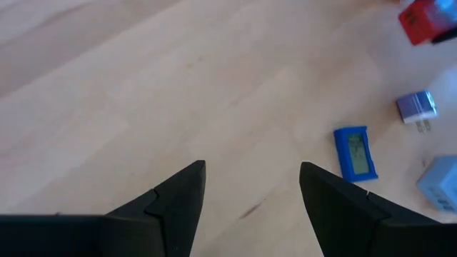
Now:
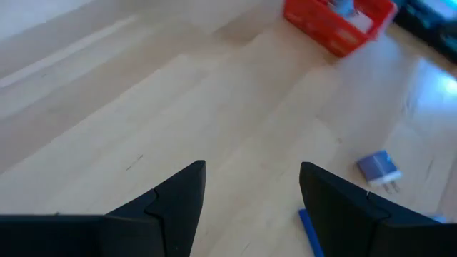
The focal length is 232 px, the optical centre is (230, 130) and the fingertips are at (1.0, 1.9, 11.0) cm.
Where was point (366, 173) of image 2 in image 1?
[402, 111]
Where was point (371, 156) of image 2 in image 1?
[410, 96]
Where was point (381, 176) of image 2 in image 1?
[416, 114]
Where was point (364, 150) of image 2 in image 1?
[404, 91]
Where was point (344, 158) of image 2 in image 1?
[383, 95]
